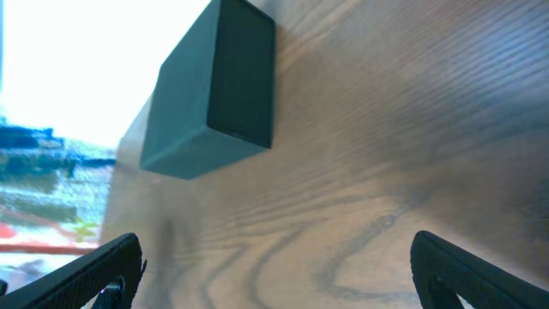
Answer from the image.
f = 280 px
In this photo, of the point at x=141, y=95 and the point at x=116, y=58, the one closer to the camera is the point at x=116, y=58.
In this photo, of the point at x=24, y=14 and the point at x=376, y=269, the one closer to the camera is the point at x=376, y=269.
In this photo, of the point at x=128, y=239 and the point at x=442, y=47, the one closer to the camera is the point at x=128, y=239.
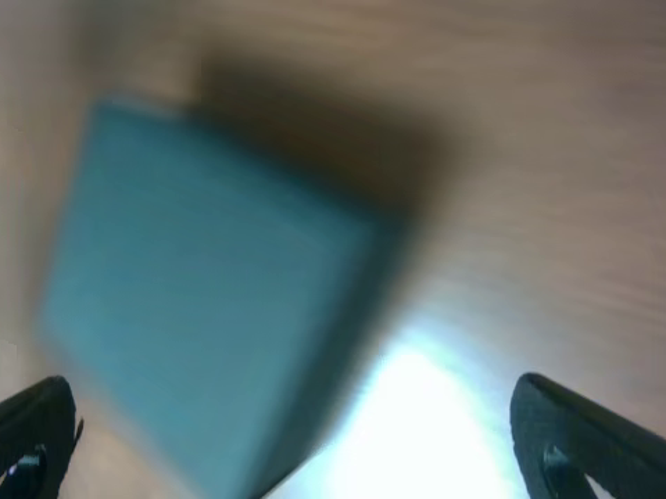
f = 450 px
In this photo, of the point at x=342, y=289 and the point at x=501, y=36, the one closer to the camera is the point at x=342, y=289.
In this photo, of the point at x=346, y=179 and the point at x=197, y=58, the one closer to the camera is the point at x=346, y=179.
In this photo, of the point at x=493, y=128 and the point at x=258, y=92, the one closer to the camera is the point at x=493, y=128.
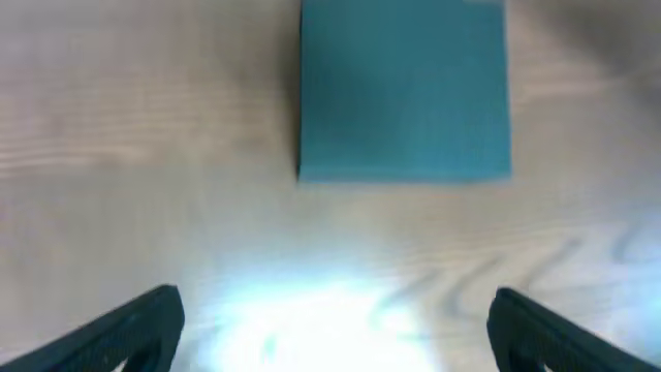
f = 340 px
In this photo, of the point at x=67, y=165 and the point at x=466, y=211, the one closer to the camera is the point at x=67, y=165.
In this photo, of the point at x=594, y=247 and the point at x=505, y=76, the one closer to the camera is the point at x=505, y=76.
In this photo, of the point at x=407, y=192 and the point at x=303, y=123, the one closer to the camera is the point at x=303, y=123.
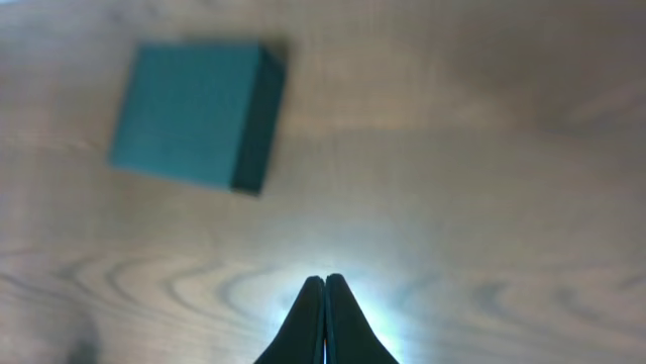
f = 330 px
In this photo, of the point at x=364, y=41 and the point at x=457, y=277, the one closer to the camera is the point at x=457, y=277.
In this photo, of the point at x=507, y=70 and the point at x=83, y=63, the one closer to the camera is the point at x=507, y=70.
